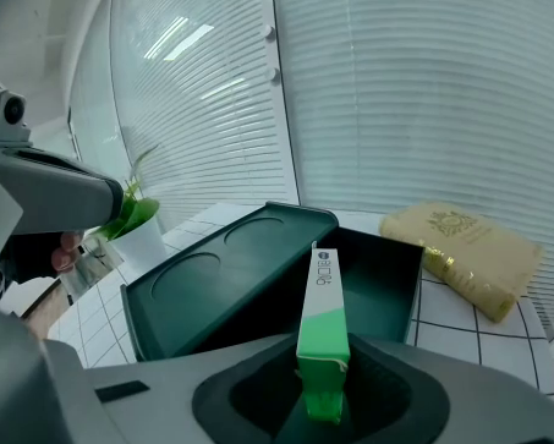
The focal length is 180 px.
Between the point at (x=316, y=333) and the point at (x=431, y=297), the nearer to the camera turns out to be the point at (x=316, y=333).
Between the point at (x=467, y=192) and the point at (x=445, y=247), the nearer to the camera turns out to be the point at (x=445, y=247).
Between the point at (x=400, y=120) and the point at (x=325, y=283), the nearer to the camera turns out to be the point at (x=325, y=283).
